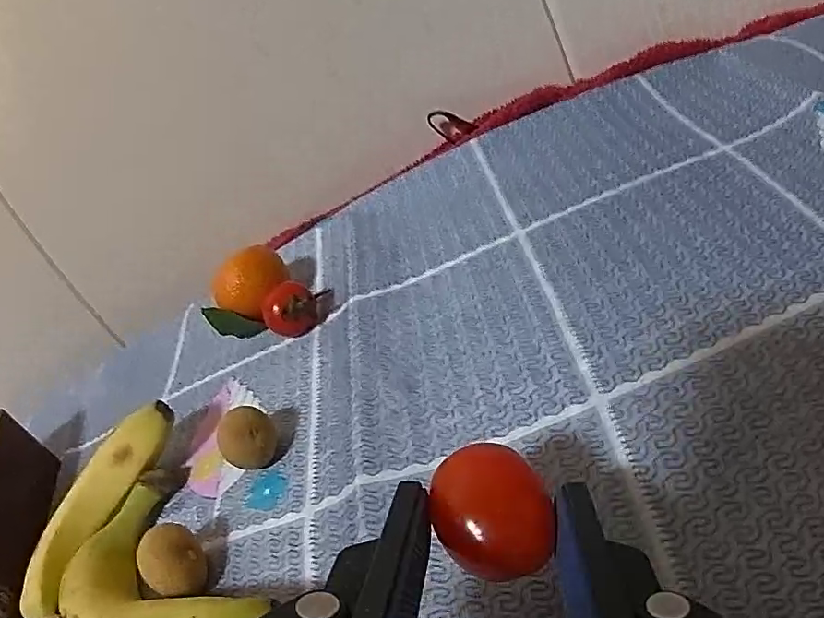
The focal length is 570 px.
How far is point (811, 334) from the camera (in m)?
0.156
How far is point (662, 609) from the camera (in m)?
0.077
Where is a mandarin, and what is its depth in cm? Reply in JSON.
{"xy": [249, 279], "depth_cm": 26.5}
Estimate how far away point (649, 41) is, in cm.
33.4
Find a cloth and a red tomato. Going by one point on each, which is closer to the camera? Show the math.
Cloth: at (780, 395), depth ≈ 14.7 cm
Red tomato: at (494, 512), depth ≈ 11.3 cm
Compare the depths: 11.3 < 14.7
Closer to the camera: red tomato
